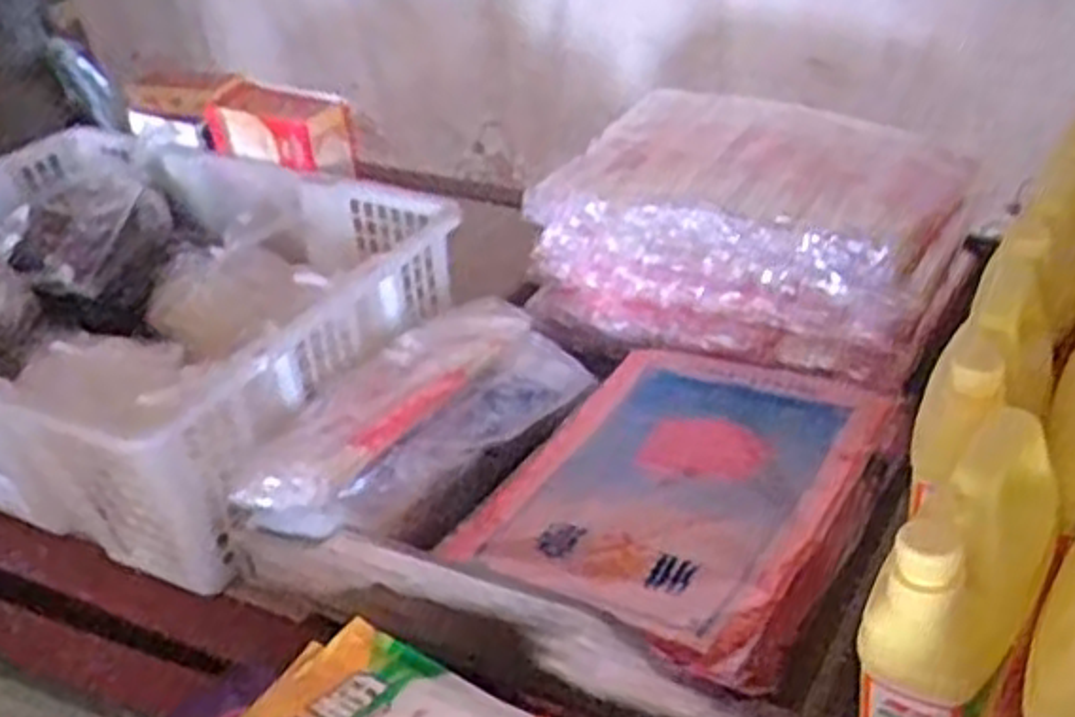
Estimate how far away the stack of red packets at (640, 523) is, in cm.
76.2
